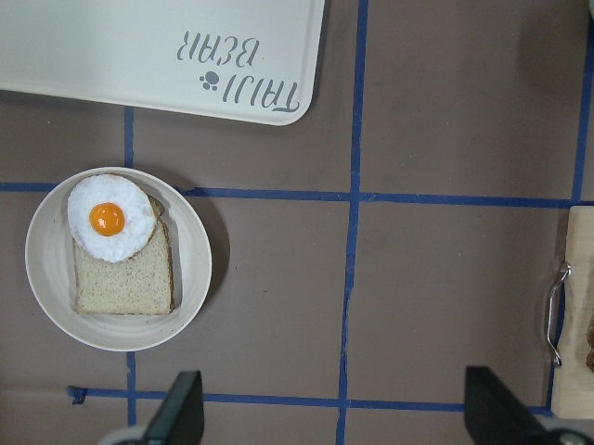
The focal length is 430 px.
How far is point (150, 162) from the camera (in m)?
0.47
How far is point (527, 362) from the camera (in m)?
0.48
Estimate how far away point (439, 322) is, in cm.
47.8
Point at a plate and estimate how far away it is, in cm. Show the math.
Location: (48, 247)
Endpoints: (25, 259), (211, 259)
Apparent size = 211 - 25 = 186 px
Actual size: about 19.9 cm
Distance = focal length * actual size / apparent size = 430 * 19.9 / 186 = 46.0 cm
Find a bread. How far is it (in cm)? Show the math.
Location: (135, 285)
Endpoints: (75, 269), (171, 265)
Apparent size = sqrt((171 - 75)^2 + (269 - 265)^2) = 96 px
Actual size: about 10.5 cm
Distance = focal length * actual size / apparent size = 430 * 10.5 / 96 = 47.0 cm
